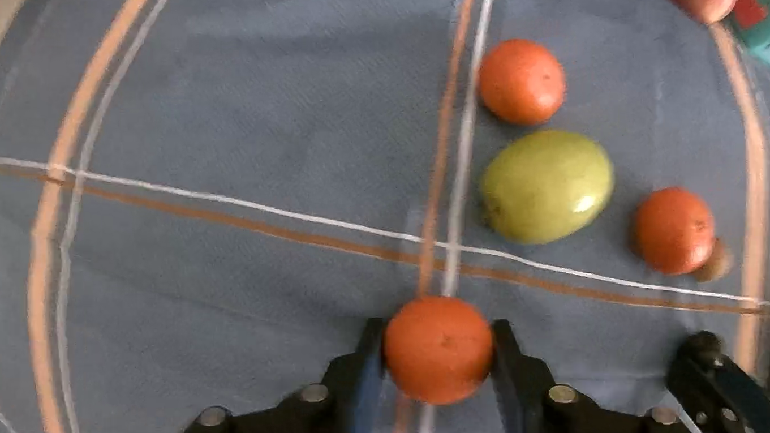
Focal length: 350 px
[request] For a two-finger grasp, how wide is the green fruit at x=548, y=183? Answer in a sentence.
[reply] Width-wise, the green fruit at x=548, y=183 comes in at 4 centimetres.
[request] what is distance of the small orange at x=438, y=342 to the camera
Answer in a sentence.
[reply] The small orange at x=438, y=342 has a depth from the camera of 10 centimetres.
